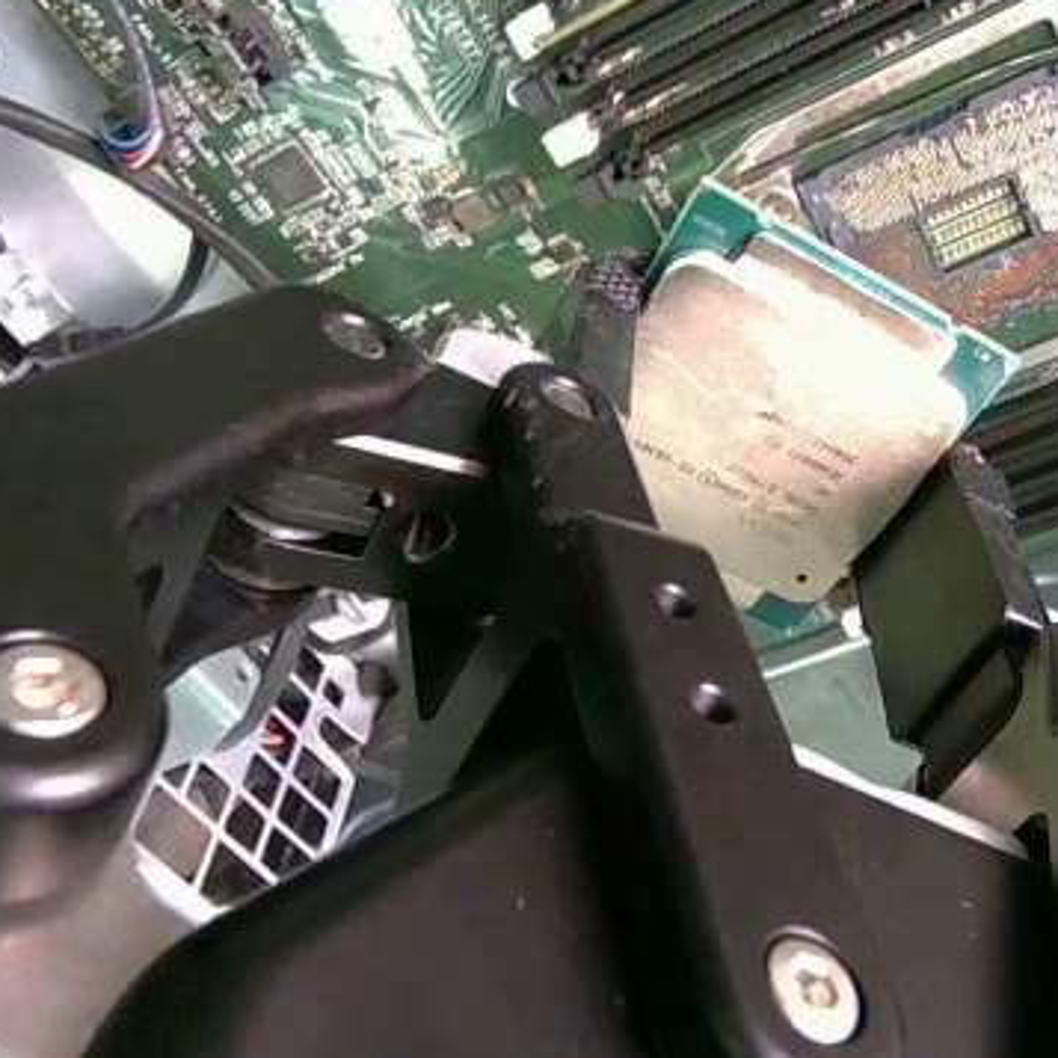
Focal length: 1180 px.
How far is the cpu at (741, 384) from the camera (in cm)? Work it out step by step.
Physical size: about 4.4 cm
Edge pixels: (635, 316), (909, 492)
Size in the image = sqrt((909 - 635)^2 + (492 - 316)^2) = 326 px
Depth = focal length * physical size / size in the image = 1180 * 4.4 / 326 = 15.9 cm
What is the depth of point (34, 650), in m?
0.067
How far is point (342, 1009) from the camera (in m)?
0.058
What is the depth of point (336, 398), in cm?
10.3
